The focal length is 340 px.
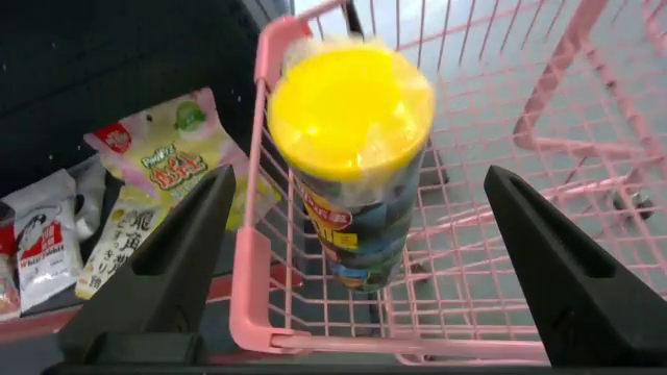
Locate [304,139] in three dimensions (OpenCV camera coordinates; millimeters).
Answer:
(-10, -18, 132)

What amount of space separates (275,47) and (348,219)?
0.248 metres

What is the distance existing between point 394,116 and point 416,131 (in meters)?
0.010

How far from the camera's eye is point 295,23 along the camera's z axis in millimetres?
343

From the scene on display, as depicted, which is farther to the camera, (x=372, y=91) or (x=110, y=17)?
(x=110, y=17)

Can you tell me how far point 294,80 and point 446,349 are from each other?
150 millimetres

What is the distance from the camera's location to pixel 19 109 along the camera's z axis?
56.2cm

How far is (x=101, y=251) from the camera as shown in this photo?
538mm

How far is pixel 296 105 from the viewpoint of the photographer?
0.461ft

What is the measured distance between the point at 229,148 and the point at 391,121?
0.297m

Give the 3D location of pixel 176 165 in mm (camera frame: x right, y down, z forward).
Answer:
(-181, -26, 403)

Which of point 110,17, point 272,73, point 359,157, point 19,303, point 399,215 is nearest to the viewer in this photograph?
point 359,157

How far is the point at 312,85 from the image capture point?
0.145 meters

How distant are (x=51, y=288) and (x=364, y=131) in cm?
66.1

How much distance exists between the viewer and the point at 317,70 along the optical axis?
150mm

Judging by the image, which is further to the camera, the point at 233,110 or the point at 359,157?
the point at 233,110

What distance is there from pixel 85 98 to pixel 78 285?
0.298m

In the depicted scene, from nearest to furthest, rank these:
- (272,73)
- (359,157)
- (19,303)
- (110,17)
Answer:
(359,157)
(272,73)
(110,17)
(19,303)

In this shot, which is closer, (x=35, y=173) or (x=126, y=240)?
(x=126, y=240)

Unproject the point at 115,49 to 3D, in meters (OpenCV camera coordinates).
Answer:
(-0.304, -0.194, 0.481)

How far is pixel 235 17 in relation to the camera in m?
0.458

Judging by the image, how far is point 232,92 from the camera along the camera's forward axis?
0.559 metres

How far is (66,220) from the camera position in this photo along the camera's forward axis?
0.576 metres
